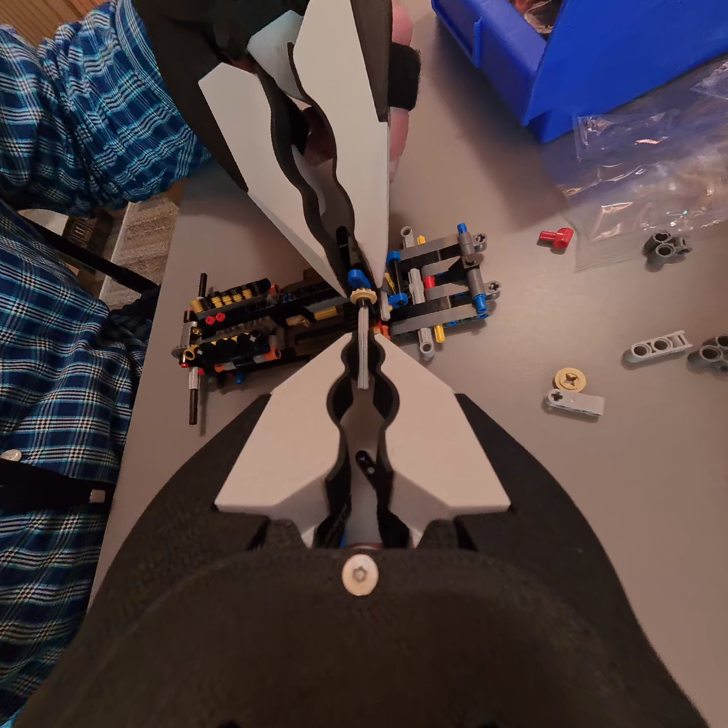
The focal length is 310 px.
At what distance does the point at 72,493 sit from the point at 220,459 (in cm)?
21.0

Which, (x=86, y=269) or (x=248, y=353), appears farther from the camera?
(x=86, y=269)

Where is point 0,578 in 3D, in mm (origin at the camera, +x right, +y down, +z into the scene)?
(-207, 122, 174)

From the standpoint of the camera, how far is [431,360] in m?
0.178

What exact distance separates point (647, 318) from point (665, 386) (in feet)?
0.109

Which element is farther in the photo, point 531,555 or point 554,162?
point 554,162

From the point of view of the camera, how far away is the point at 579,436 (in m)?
0.144

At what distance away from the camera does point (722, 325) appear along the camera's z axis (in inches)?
5.42

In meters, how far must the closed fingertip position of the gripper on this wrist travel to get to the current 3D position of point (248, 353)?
0.080

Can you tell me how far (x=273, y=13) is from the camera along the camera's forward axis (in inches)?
4.54

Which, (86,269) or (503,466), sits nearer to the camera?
(503,466)

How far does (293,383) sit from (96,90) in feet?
1.012

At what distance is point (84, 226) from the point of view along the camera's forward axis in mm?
1644

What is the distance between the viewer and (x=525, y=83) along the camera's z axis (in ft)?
0.502

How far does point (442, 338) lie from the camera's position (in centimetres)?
17.1

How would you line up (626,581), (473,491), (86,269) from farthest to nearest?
(86,269)
(626,581)
(473,491)

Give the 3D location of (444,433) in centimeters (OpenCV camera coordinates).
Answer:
(2.1, 1.9, 8.1)

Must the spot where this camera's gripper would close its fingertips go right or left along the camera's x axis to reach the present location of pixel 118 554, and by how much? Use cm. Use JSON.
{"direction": "left", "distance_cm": 4.5}

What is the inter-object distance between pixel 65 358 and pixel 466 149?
32.5cm

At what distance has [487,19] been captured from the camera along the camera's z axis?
165mm

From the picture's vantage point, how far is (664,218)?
0.490 feet

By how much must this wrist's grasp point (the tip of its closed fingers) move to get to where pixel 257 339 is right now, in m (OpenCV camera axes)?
(-0.064, 0.001, 0.029)

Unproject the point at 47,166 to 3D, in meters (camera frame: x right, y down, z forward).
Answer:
(-0.263, -0.164, 0.253)

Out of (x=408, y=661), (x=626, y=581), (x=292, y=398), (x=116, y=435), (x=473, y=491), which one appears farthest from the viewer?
(x=116, y=435)

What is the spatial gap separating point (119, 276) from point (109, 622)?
2.355ft

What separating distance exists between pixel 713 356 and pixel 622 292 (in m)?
0.045

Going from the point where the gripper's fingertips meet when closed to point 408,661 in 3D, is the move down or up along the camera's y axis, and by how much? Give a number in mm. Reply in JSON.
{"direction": "down", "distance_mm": 55}
